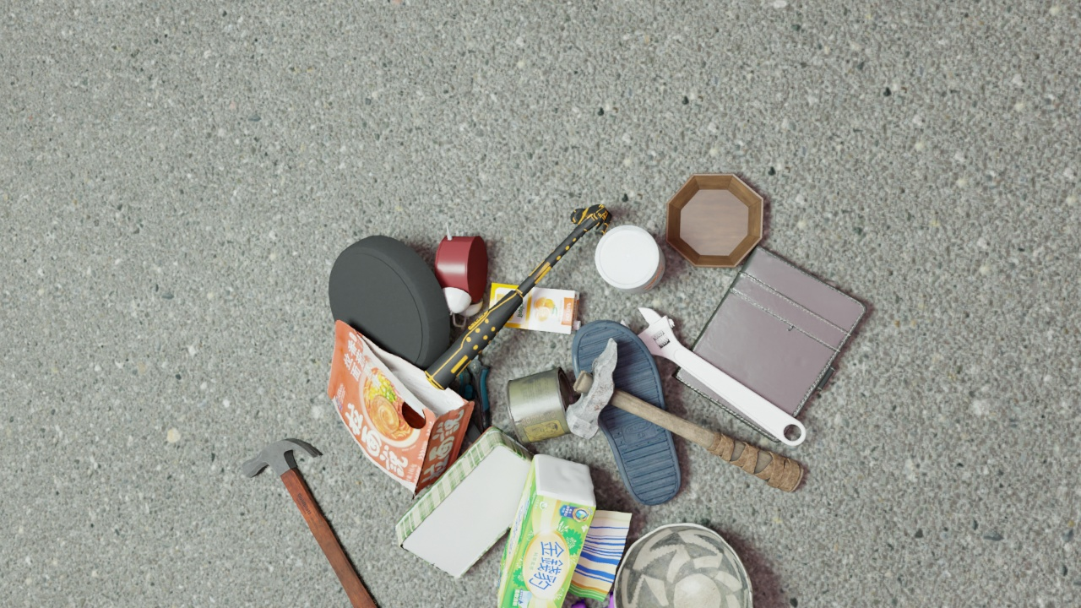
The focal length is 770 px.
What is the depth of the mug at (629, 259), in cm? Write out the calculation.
Opposite edges: (594, 259), (664, 259)
Actual size: about 9.2 cm
Size in pixels = 664 - 594 = 70 px
Distance from the camera = focal length * actual size / size in pixels = 770 * 9.2 / 70 = 101.2 cm
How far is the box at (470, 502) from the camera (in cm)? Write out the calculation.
Opposite edges: (526, 449), (420, 558)
Actual size: about 20.5 cm
Size in pixels = sqrt((526 - 420)^2 + (558 - 449)^2) = 152 px
Distance from the camera = focal length * actual size / size in pixels = 770 * 20.5 / 152 = 103.8 cm
